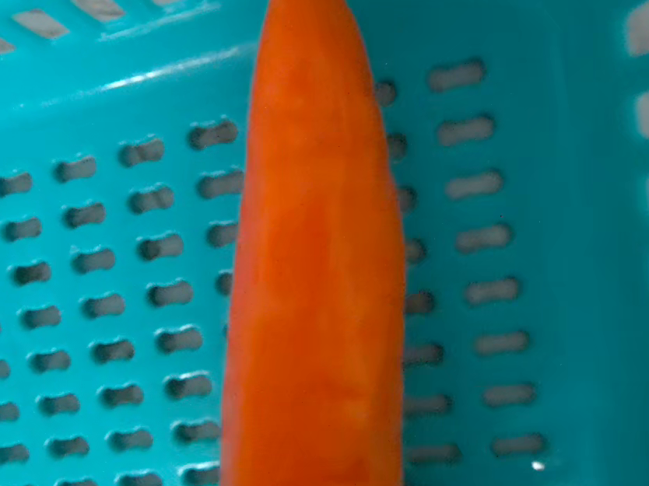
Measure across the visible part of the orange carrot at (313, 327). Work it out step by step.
Actual size ≈ 2.5 cm
Edge pixels: (230, 324), (402, 332)
Size in the image = √((402 - 230)² + (332 - 324)²) = 172 px
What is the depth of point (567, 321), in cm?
9.7
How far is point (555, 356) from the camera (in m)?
0.098
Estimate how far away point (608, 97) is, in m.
0.090
